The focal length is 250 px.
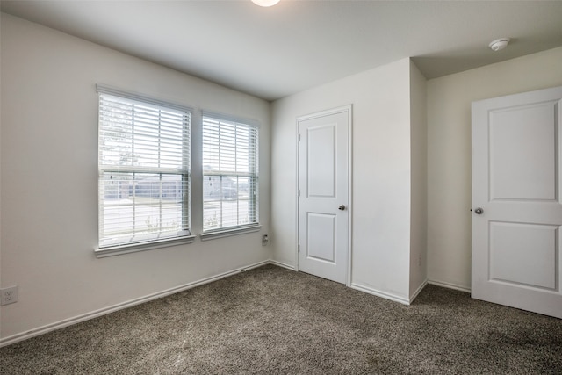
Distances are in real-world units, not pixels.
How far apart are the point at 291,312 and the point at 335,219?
1.24 metres

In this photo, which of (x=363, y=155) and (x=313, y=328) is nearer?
(x=313, y=328)

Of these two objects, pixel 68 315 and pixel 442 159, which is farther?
pixel 442 159

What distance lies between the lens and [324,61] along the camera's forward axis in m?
2.61

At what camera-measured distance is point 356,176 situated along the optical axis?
9.60ft

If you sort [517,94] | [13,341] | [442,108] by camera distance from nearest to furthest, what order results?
[13,341] → [517,94] → [442,108]

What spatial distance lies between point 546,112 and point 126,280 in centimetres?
426

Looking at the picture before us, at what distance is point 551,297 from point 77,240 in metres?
4.23

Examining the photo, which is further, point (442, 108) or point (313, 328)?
point (442, 108)

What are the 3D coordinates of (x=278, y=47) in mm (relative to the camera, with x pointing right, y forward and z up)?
(-20, 2338, 1301)

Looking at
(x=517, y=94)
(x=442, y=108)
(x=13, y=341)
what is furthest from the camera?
(x=442, y=108)

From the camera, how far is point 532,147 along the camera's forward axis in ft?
7.73

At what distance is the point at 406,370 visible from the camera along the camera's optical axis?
5.30 ft

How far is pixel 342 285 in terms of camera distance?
9.79ft

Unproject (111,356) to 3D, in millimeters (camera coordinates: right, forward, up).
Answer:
(-1184, 1748, -1181)

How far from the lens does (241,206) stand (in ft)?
11.6

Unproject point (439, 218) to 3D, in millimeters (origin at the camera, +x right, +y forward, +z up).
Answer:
(1903, 3012, -369)

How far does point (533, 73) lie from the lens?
2.47 metres

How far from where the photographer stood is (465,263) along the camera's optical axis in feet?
9.32

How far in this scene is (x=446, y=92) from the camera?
2.95 m

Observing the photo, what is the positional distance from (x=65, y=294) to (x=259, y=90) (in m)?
3.00

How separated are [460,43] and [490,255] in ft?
6.82

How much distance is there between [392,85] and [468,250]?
80.0 inches
